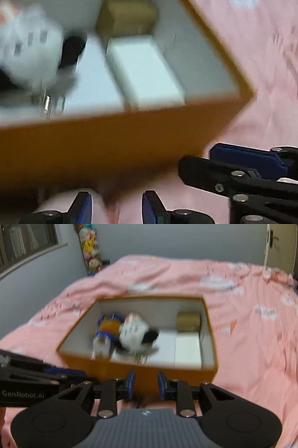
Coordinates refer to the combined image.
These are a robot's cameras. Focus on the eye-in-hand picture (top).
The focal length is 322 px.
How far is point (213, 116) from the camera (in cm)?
26.7
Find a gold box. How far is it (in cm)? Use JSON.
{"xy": [127, 17], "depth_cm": 37.6}
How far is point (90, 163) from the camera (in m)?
0.255
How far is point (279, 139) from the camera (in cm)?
35.9
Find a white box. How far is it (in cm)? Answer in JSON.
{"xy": [145, 75], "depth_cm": 37.2}
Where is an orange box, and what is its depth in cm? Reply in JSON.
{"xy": [67, 136], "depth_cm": 20.7}
